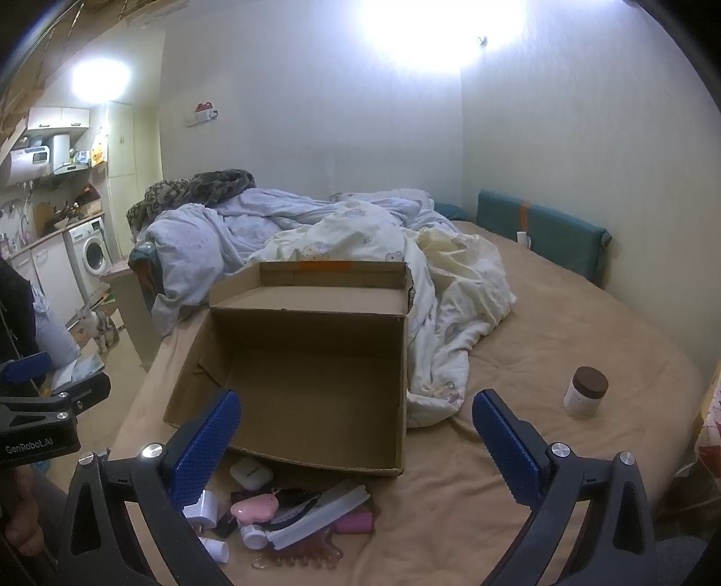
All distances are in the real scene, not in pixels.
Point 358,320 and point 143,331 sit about 102 centimeters from each other.
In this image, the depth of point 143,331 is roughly 88 centimeters.
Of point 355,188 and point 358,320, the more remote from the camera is point 355,188.
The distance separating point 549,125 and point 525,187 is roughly 39 centimeters.
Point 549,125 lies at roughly 84 centimeters from the camera.
